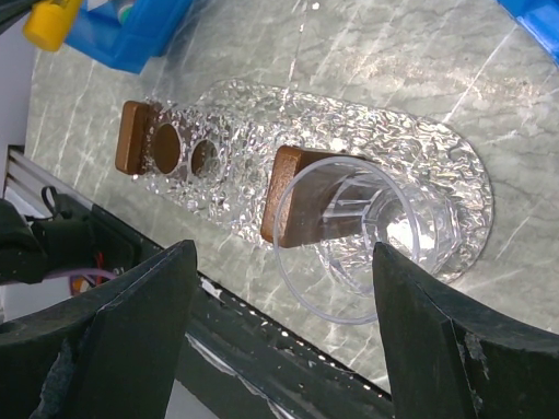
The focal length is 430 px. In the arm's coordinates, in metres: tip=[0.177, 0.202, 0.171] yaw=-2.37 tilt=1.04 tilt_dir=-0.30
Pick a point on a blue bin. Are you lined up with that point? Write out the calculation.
Blue bin: pixel (118, 46)
Going straight down, the gripper lands at: (446, 225)
Gap right in the image ≈ -0.289 m
Gap up in the image ≈ 0.157 m
Image right, in the arm's axes = (cos(yaw), sin(yaw)) = (cos(-2.37), sin(-2.37)) = (-0.717, -0.697)
Image up, in the arm's axes = (-sin(yaw), cos(yaw)) = (0.697, -0.717)
Move = gap right · image right + gap up · image up = -0.289 · (-0.717, -0.697) + 0.157 · (0.697, -0.717) = (0.317, 0.089) m
Target = tip + move = (0.177, 0.202) + (0.317, 0.089) = (0.494, 0.291) m
Distance to move = √(0.317² + 0.089²) = 0.329 m
Lined up (within 0.02 m)? 0.329 ≥ 0.02, so no
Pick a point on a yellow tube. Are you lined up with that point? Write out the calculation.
Yellow tube: pixel (53, 16)
Going straight down, the gripper lands at: (446, 225)
Gap right in the image ≈ -0.274 m
Gap up in the image ≈ 0.160 m
Image right, in the arm's axes = (cos(yaw), sin(yaw)) = (cos(-2.37), sin(-2.37)) = (-0.717, -0.697)
Image up, in the arm's axes = (-sin(yaw), cos(yaw)) = (0.697, -0.717)
Move = gap right · image right + gap up · image up = -0.274 · (-0.717, -0.697) + 0.160 · (0.697, -0.717) = (0.308, 0.076) m
Target = tip + move = (0.177, 0.202) + (0.308, 0.076) = (0.485, 0.278) m
Distance to move = √(0.308² + 0.076²) = 0.317 m
Lined up (within 0.02 m)? 0.317 ≥ 0.02, so no
